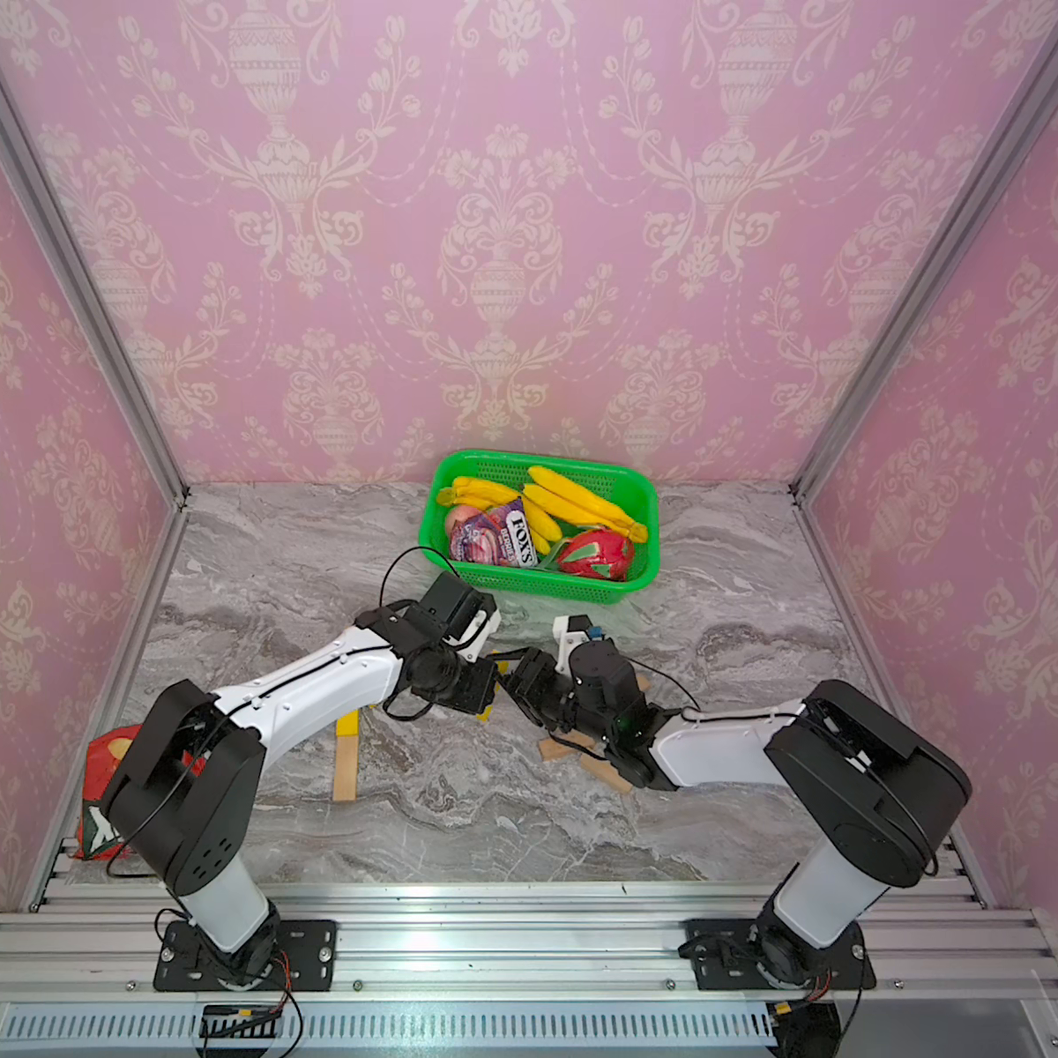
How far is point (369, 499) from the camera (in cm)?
121.8
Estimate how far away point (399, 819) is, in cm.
85.6
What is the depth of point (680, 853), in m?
0.827
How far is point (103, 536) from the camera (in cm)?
103.1
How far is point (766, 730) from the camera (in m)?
0.540
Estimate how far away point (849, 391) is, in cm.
108.3
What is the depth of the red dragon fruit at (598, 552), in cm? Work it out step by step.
Opposite edges: (561, 544), (634, 560)
Real span ≈ 11.5 cm
Apparent span = √((634 - 561)² + (560 - 544)²) = 75 px
Focal length ≈ 650 px
Depth = focal length · real span / apparent span = 650 · 11.5 / 75 = 99.7 cm
